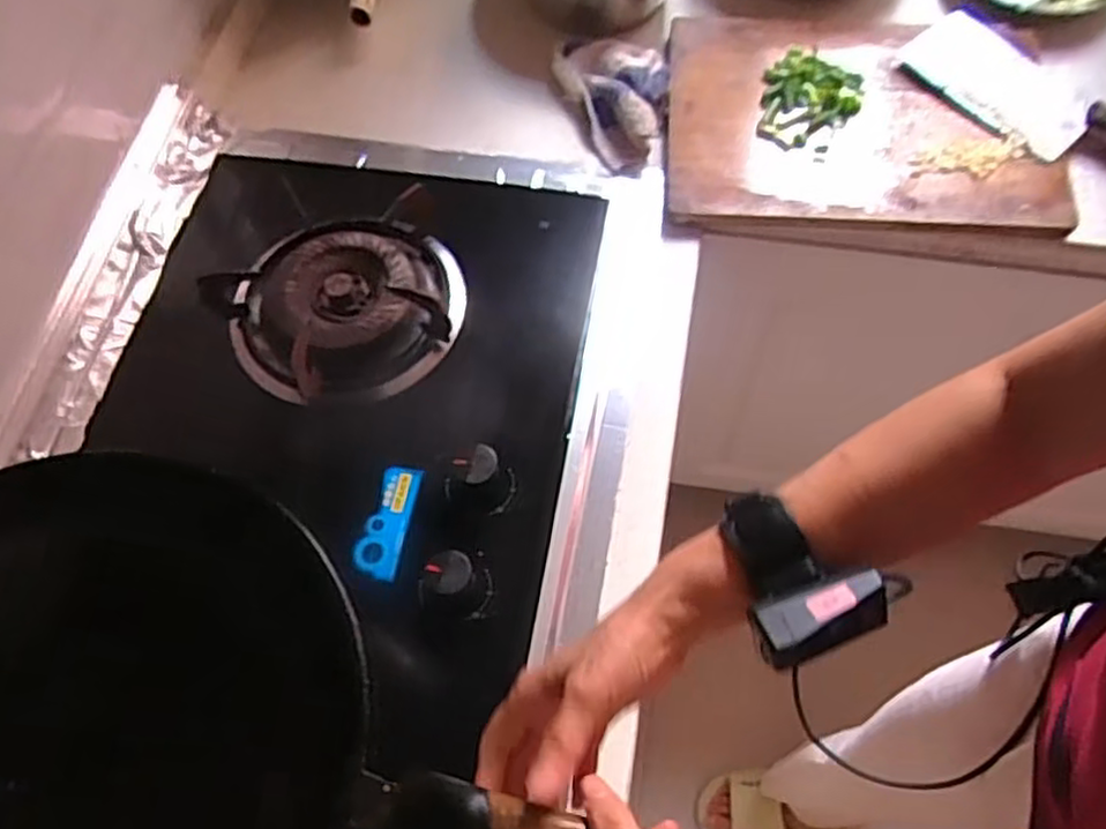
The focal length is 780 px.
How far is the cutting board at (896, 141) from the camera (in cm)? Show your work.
Opposite edges: (666, 151), (1068, 164)
Real span ≈ 40.4 cm
Span in pixels = √((1068 - 666)² + (164 - 151)²) = 402 px
Distance = focal length · real span / span in pixels = 780 · 40.4 / 402 = 78.4 cm
